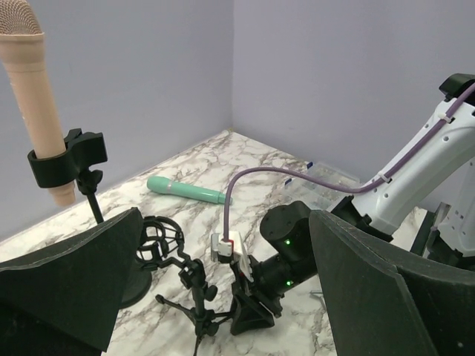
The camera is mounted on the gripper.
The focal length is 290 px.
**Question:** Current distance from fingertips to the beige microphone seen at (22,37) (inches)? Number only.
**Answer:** 11.2

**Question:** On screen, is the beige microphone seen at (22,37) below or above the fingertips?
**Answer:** above

